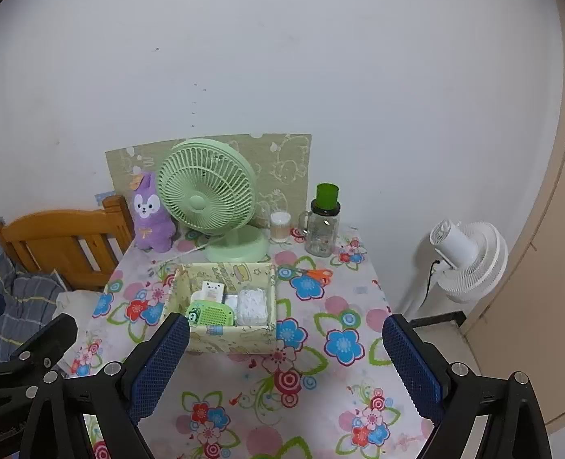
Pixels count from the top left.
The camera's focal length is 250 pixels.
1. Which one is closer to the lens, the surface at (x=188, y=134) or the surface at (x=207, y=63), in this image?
The surface at (x=207, y=63) is nearer the lens.
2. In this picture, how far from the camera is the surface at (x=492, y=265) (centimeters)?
Somewhere near 52.9 cm.
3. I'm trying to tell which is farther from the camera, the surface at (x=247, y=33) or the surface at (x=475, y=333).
It's the surface at (x=475, y=333).
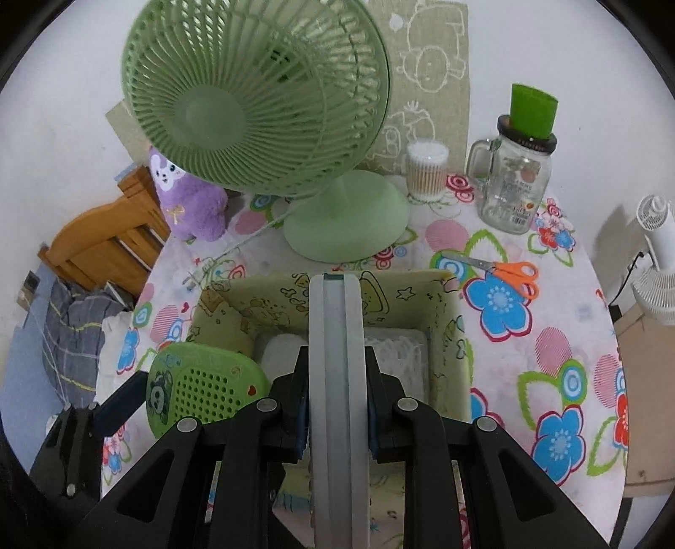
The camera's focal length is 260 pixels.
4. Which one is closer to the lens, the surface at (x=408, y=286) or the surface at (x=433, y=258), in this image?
The surface at (x=408, y=286) is nearer the lens.
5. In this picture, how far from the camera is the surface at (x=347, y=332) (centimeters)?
Somewhere near 9.2 cm.
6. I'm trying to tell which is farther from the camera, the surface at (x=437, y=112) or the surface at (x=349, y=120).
It's the surface at (x=437, y=112).
